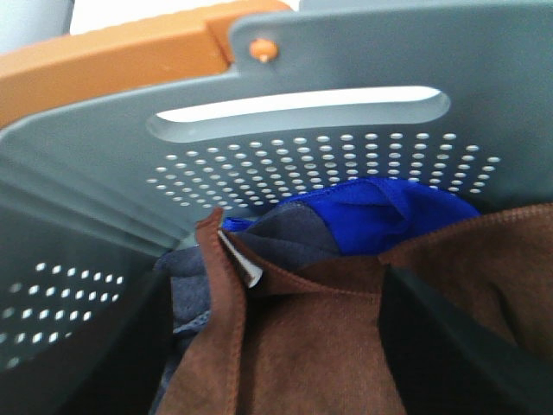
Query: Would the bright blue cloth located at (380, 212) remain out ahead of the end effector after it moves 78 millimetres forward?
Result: yes
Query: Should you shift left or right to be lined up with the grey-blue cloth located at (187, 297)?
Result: left
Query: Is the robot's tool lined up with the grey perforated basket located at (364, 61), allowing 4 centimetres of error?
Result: no
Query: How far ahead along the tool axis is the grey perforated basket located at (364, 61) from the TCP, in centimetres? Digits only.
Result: 4.2
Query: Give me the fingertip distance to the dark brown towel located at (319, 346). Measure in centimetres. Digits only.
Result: 8.2
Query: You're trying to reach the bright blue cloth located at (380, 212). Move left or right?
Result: right
